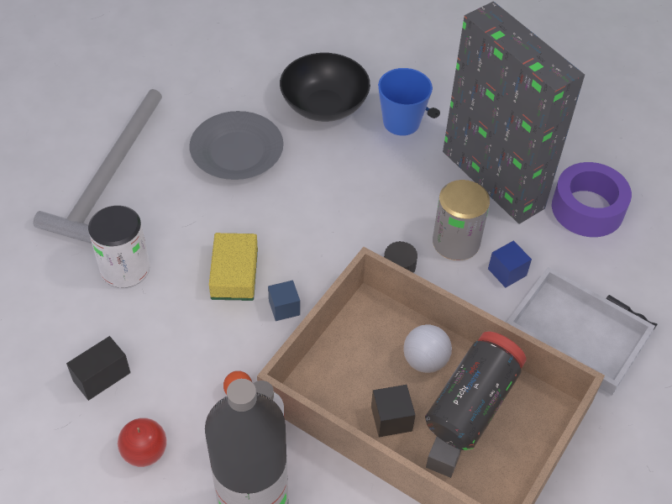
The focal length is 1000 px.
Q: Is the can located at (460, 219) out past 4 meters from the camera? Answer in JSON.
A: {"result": false}
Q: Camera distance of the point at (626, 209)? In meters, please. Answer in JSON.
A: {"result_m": 1.5}
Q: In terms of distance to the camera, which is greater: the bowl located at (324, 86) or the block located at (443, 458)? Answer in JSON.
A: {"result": "bowl"}
